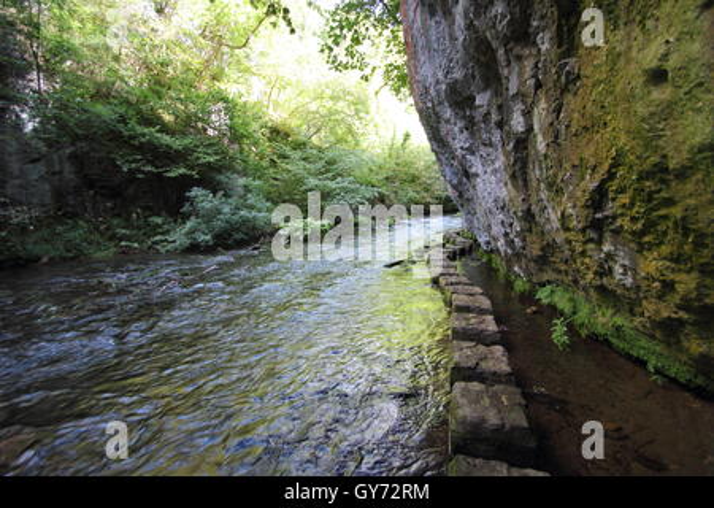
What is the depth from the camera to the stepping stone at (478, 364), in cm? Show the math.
Edges: (450, 370), (513, 371)
Real span across the view ≈ 39.0 cm
Span in pixels = √((513 - 450)² + (371 - 370)²) = 63 px
Focal length ≈ 300 px
Depth = focal length × real span / span in pixels = 300 × 39.0 / 63 = 185.7 cm
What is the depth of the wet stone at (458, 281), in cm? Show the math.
Edges: (439, 283), (472, 282)
Real span across the view ≈ 42.6 cm
Span in pixels = √((472 - 439)² + (283 - 282)²) = 33 px
Depth = focal length × real span / span in pixels = 300 × 42.6 / 33 = 387.3 cm
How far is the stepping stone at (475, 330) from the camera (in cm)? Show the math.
Edges: (450, 326), (500, 330)
Real span across the view ≈ 38.4 cm
Span in pixels = √((500 - 450)² + (330 - 326)²) = 50 px
Depth = focal length × real span / span in pixels = 300 × 38.4 / 50 = 230.4 cm
